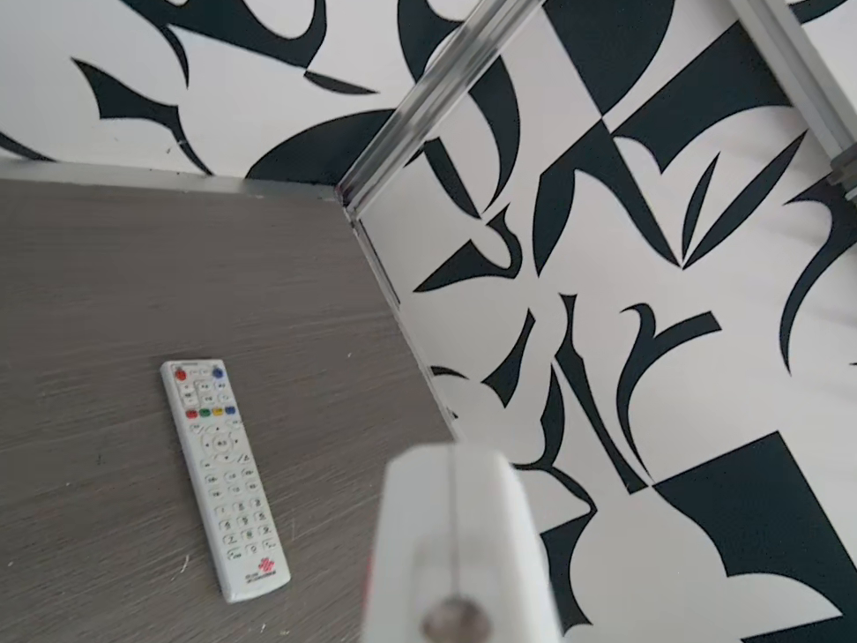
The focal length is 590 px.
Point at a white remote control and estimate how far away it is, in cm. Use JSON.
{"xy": [245, 544], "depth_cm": 43.9}
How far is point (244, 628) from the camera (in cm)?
43.5
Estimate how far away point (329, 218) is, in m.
0.70
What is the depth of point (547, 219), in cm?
64.0
